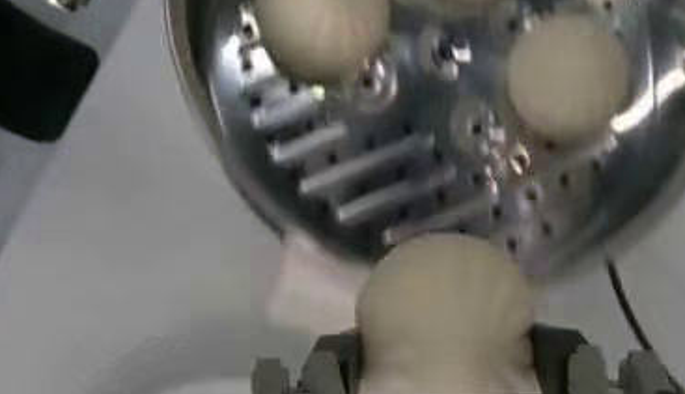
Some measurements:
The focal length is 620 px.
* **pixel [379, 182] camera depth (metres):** 0.366
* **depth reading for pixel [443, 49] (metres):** 0.379
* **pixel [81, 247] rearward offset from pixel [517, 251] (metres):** 0.149
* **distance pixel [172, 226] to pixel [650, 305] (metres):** 0.405
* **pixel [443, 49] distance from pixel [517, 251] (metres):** 0.133
